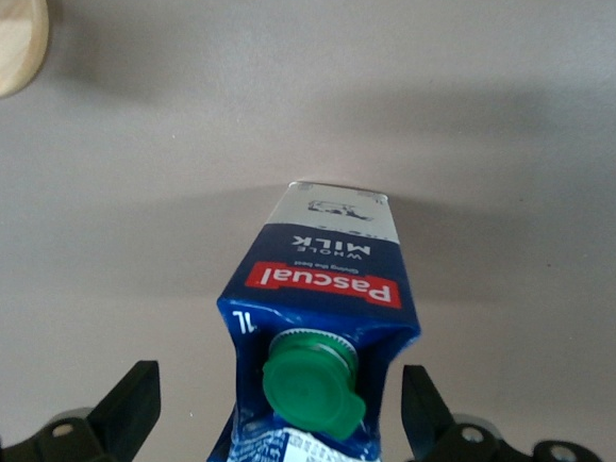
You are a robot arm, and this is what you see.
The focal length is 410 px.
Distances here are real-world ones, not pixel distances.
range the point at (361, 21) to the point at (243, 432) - 25.6cm.
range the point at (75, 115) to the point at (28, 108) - 3.8cm.
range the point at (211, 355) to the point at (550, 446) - 31.9cm.
